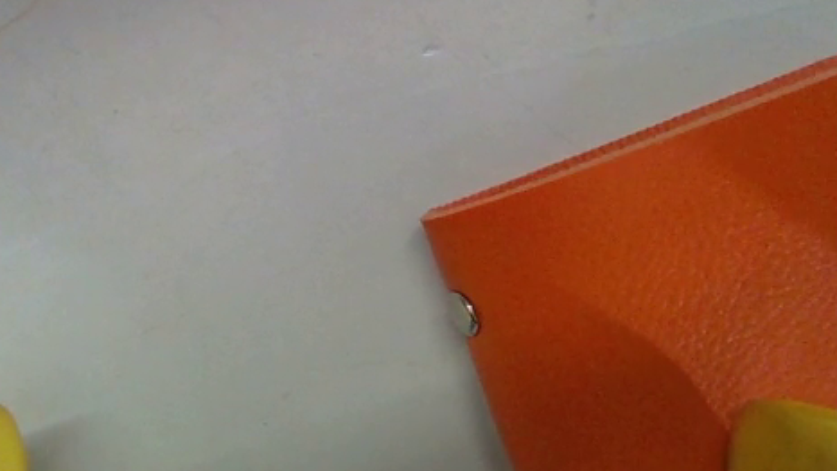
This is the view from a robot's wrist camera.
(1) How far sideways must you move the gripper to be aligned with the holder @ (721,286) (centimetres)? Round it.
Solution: Maybe 4 centimetres right.
